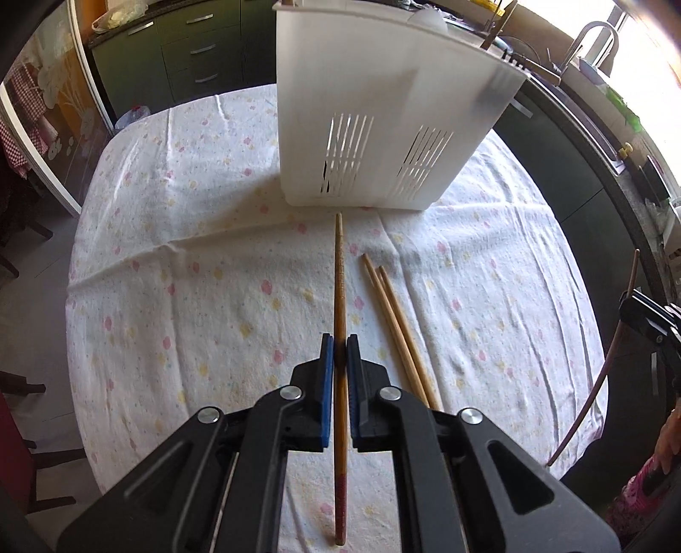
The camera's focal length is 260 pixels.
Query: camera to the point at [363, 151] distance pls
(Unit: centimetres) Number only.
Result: 15.4
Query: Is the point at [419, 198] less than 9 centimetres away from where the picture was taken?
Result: no
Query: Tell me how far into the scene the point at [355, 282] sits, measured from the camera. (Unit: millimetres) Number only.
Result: 192
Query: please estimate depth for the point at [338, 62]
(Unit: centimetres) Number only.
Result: 9.1
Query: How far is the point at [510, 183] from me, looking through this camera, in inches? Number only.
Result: 10.8
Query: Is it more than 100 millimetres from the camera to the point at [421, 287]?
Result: yes
